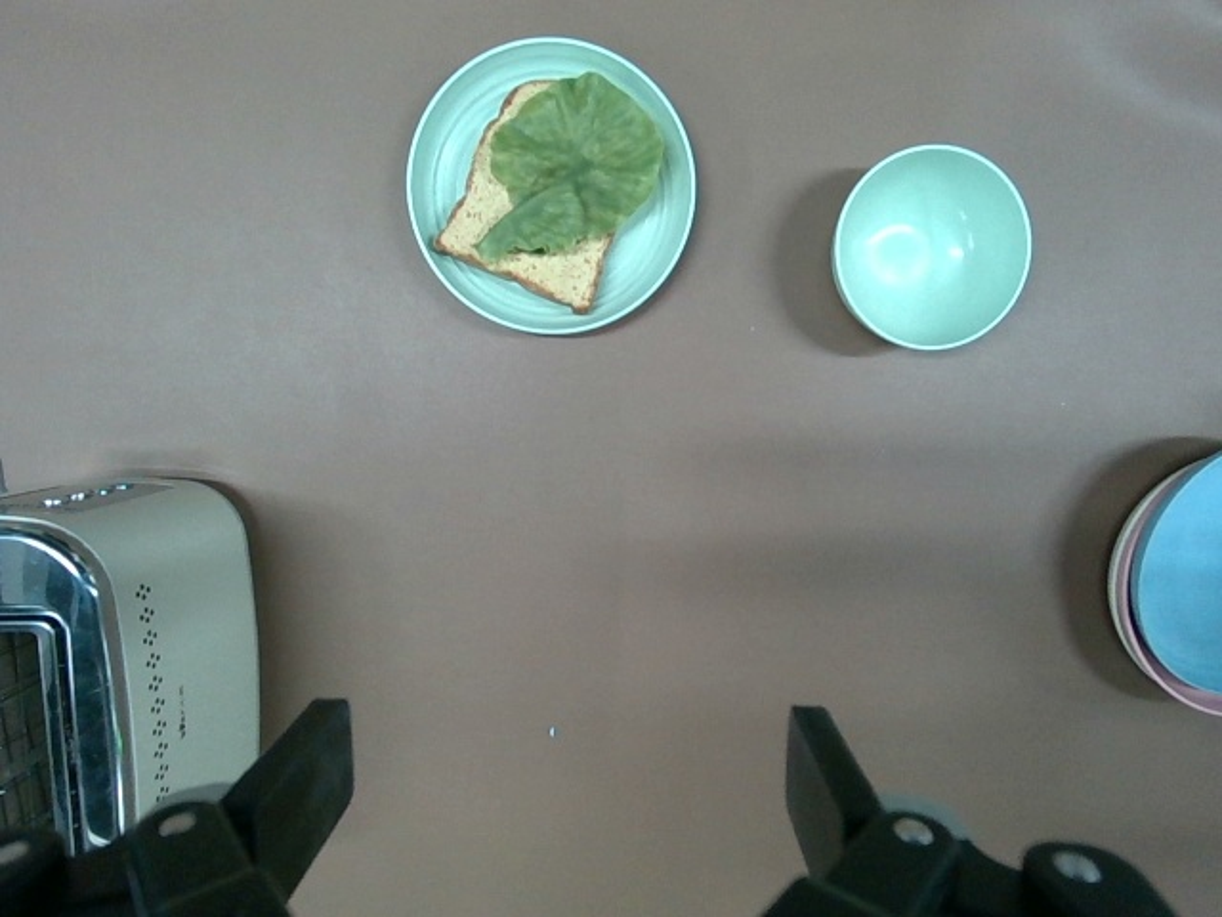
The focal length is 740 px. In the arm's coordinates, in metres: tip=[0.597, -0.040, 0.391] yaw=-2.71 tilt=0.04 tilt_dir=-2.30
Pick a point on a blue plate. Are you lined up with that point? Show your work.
Blue plate: at (646, 249)
Spot straight below the gripper: (584, 512)
Error right in the picture: about 0.049 m
Error up in the picture: about 0.191 m
Picture right, in the arm's axes = (cos(yaw), sin(yaw)) = (cos(-2.71), sin(-2.71)) = (-0.908, -0.418)
Picture up, in the arm's axes = (-sin(yaw), cos(yaw)) = (0.418, -0.908)
Move = error right * picture right + error up * picture up = 0.049 * (-0.908, -0.418) + 0.191 * (0.418, -0.908) = (0.035, -0.194) m
New position = tip + move = (0.597, -0.040) + (0.035, -0.194) = (0.632, -0.234) m
Length of the move = sqrt(0.035^2 + (-0.194)^2) = 0.197 m
Lined up (within 0.02 m)? 0.197 >= 0.02, so no
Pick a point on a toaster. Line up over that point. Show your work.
Toaster: at (128, 640)
Spot straight below the gripper: (584, 512)
Error right in the picture: about -0.244 m
Error up in the picture: about -0.043 m
Picture right, in the arm's axes = (cos(yaw), sin(yaw)) = (cos(-2.71), sin(-2.71)) = (-0.908, -0.418)
Picture up, in the arm's axes = (-sin(yaw), cos(yaw)) = (0.418, -0.908)
Move = error right * picture right + error up * picture up = -0.244 * (-0.908, -0.418) + (-0.043) * (0.418, -0.908) = (0.204, 0.141) m
New position = tip + move = (0.597, -0.040) + (0.204, 0.141) = (0.801, 0.101) m
Length of the move = sqrt(0.204^2 + 0.141^2) = 0.248 m
Lined up before the move (within 0.02 m)? 0.248 >= 0.02, so no
